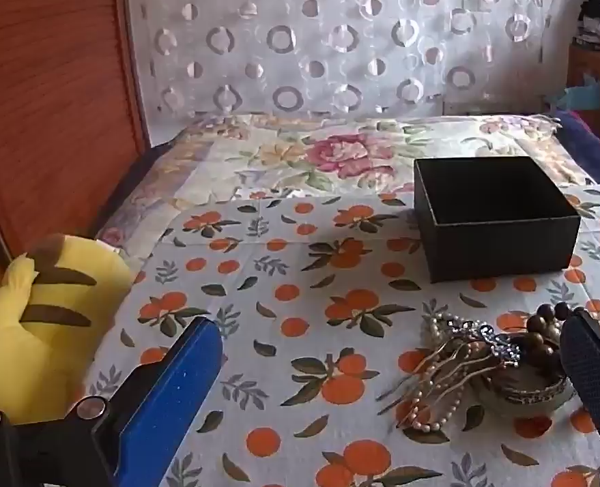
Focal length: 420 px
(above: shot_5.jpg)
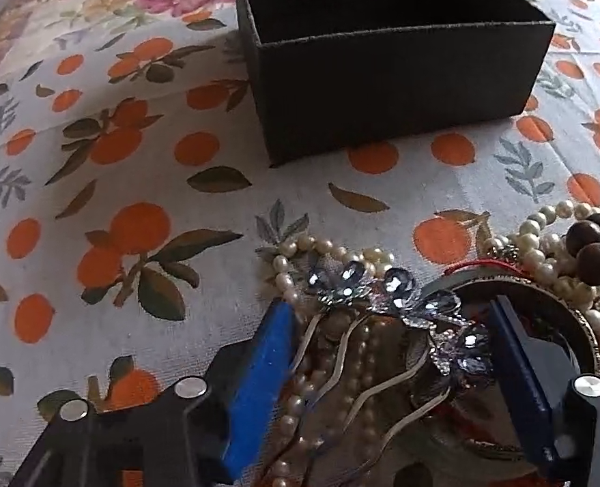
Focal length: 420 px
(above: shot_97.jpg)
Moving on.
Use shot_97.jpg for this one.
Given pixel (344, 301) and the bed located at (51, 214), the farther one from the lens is the bed located at (51, 214).
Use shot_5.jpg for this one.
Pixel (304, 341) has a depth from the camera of 30.4 cm.
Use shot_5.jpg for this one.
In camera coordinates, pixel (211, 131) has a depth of 141.0 cm.
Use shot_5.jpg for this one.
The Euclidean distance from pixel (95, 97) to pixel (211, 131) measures 46.4 cm.
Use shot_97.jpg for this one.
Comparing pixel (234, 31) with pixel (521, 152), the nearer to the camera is pixel (521, 152).
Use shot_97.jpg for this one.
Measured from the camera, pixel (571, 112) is 18.6 cm away.
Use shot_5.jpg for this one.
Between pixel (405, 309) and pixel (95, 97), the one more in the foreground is pixel (405, 309).
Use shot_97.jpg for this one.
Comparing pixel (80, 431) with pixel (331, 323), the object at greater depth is pixel (331, 323).
